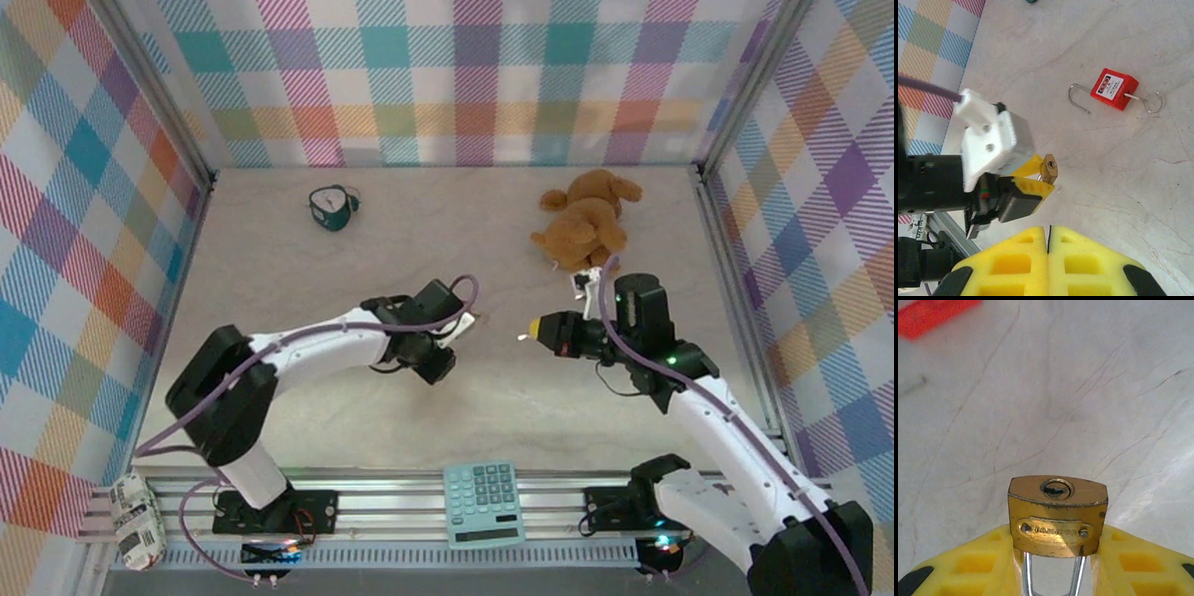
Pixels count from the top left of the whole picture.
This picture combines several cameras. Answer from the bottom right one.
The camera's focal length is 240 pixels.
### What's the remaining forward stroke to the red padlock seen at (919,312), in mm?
Approximately 57mm.

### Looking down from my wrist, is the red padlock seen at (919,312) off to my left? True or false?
true

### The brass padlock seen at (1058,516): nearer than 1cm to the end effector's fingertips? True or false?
false

